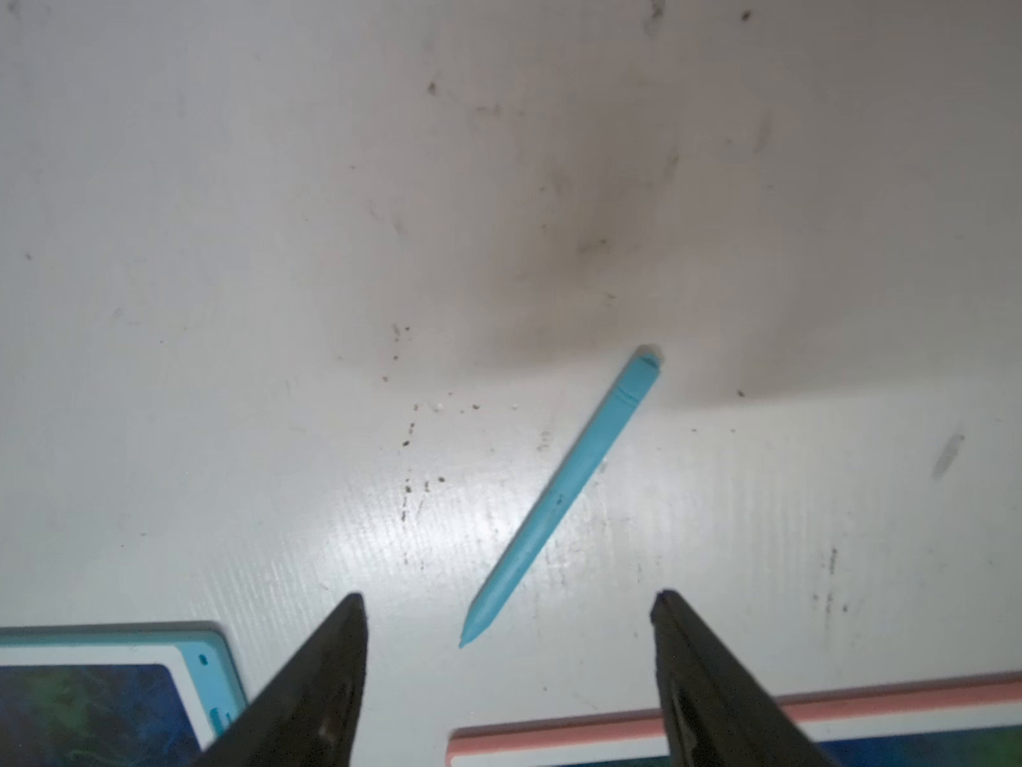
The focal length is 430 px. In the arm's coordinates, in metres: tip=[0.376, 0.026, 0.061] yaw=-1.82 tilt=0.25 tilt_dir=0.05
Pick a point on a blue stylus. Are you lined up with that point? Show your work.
Blue stylus: pixel (633, 385)
Spot straight below the gripper: (511, 509)
Offset right in the image ≈ 0.036 m
Offset up in the image ≈ 0.042 m
Image right, in the arm's axes = (cos(yaw), sin(yaw)) = (cos(-1.82), sin(-1.82)) = (-0.247, -0.969)
Image up, in the arm's axes = (-sin(yaw), cos(yaw)) = (0.969, -0.247)
Move = offset right × image right + offset up × image up = 0.036 × (-0.247, -0.969) + 0.042 × (0.969, -0.247) = (0.032, -0.045) m
New position = tip + move = (0.376, 0.026) + (0.032, -0.045) = (0.408, -0.019) m
Distance to move = √(0.032² + (-0.045)²) = 0.055 m
Lined up (within 0.02 m)? 0.055 ≥ 0.02, so no
